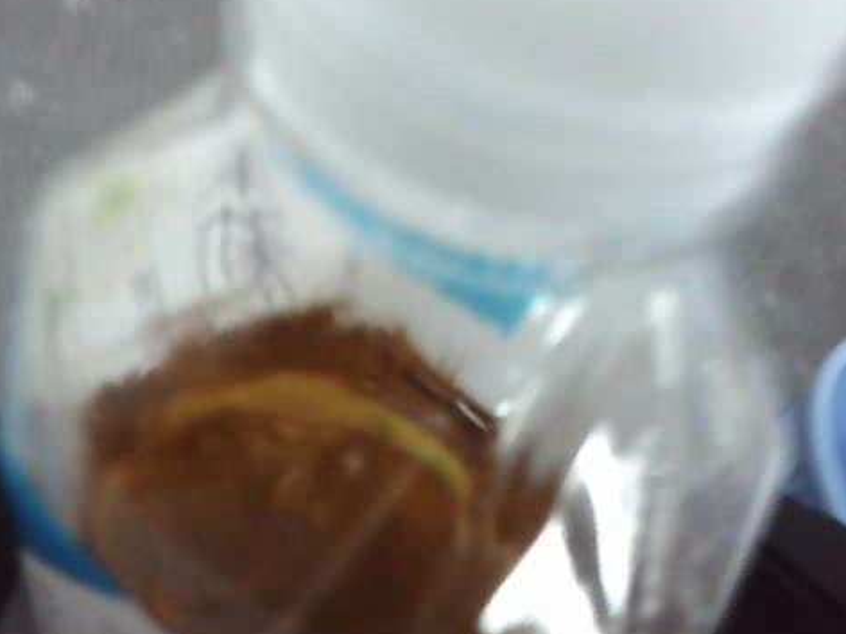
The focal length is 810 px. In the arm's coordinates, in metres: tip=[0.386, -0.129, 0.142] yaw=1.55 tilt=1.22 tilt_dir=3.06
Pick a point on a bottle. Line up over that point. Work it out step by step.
Bottle: at (323, 468)
Where the gripper would land: (287, 554)
Error right in the image ≈ 0.008 m
Error up in the image ≈ 0.025 m
Image right, in the arm's axes = (cos(yaw), sin(yaw)) = (cos(1.55), sin(1.55)) = (0.021, 1.000)
Image up, in the arm's axes = (-sin(yaw), cos(yaw)) = (-1.000, 0.021)
Move = error right × image right + error up × image up = 0.008 × (0.021, 1.000) + 0.025 × (-1.000, 0.021) = (-0.025, 0.009) m
New position = tip + move = (0.386, -0.129) + (-0.025, 0.009) = (0.361, -0.120) m
Distance to move = √((-0.025)² + 0.009²) = 0.027 m
Lined up already (within 0.02 m)? 0.027 ≥ 0.02, so no
